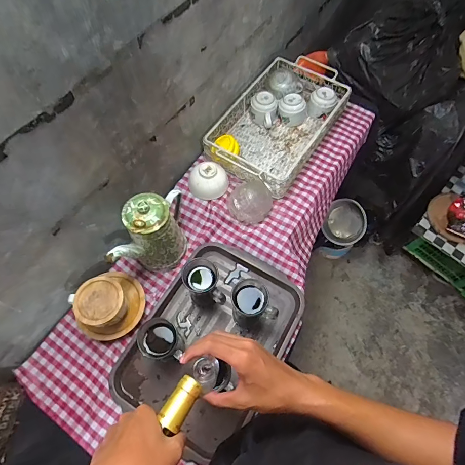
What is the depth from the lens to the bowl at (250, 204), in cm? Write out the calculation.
Edges: (227, 201), (273, 201)
Real size across the view ≈ 11.8 cm
Size in pixels = 273 − 227 = 46 px
Focal length ≈ 310 px
Distance = focal length × real size ÷ size in pixels = 310 × 11.8 ÷ 46 = 79.5 cm
